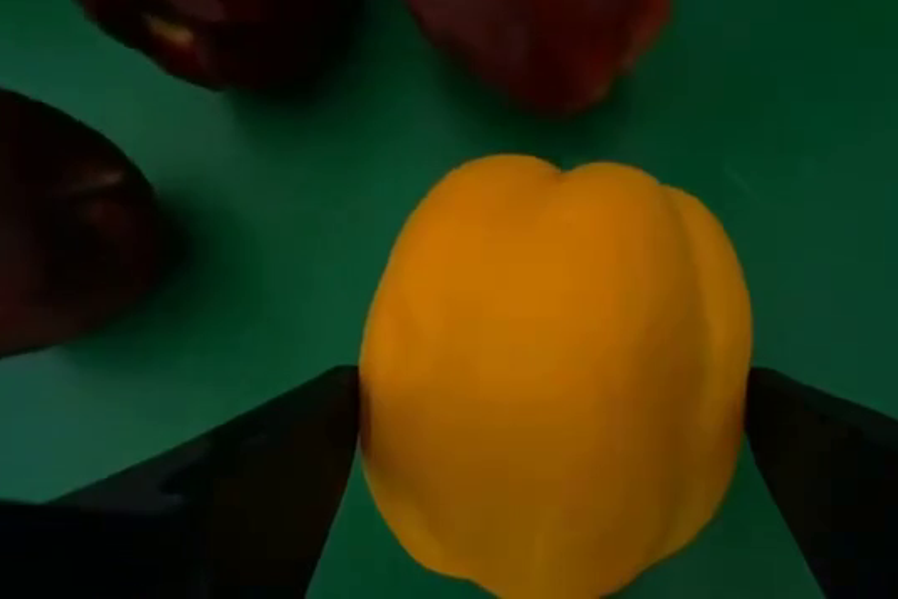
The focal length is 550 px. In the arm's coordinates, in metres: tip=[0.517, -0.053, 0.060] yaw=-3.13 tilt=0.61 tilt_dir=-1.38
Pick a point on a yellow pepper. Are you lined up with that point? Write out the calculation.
Yellow pepper: at (558, 373)
Spot straight below the gripper: (562, 396)
Offset right in the image ≈ 0.000 m
Offset up in the image ≈ 0.002 m
Image right, in the arm's axes = (cos(yaw), sin(yaw)) = (cos(-3.13), sin(-3.13)) = (-1.000, -0.012)
Image up, in the arm's axes = (-sin(yaw), cos(yaw)) = (0.012, -1.000)
Move = offset right × image right + offset up × image up = 0.000 × (-1.000, -0.012) + 0.002 × (0.012, -1.000) = (0.000, -0.002) m
Goal = tip + move = (0.517, -0.053) + (0.000, -0.002) = (0.517, -0.055) m
Length of the move = √(0.000² + (-0.002)²) = 0.002 m
Lined up (within 0.02 m)? 0.002 < 0.02, so yes
